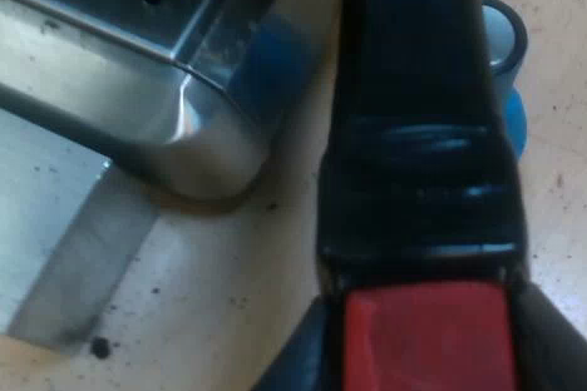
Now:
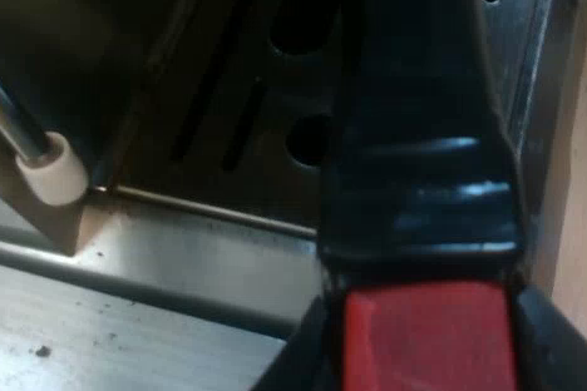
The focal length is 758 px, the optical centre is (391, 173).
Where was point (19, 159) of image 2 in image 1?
out of view
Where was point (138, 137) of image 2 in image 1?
out of view
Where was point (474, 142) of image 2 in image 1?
moved
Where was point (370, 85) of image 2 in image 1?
moved
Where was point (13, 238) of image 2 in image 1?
out of view
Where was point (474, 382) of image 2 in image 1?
moved
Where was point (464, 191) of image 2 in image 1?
moved
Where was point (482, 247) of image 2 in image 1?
moved
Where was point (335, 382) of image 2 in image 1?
on the gripper
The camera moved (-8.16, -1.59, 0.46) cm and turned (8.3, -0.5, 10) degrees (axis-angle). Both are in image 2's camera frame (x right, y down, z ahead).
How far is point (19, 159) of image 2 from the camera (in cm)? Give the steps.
Match in image 1: out of view, so can't triangulate
Depth ~ 18.0 cm
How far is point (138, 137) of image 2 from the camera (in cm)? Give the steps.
Match in image 1: out of view, so can't triangulate
Depth ~ 22.8 cm
